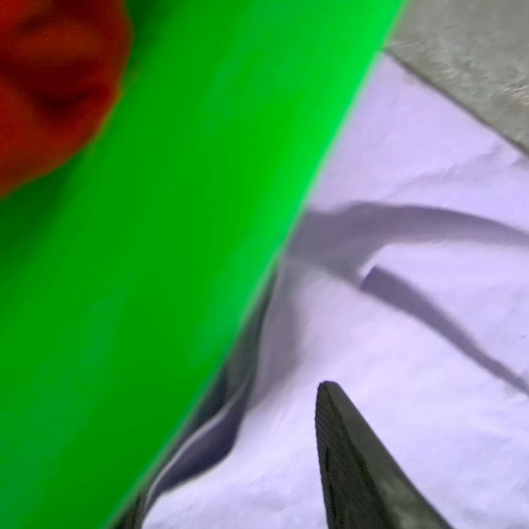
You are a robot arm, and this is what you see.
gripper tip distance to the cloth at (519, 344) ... 17 cm
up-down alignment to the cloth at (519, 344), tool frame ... 5 cm down
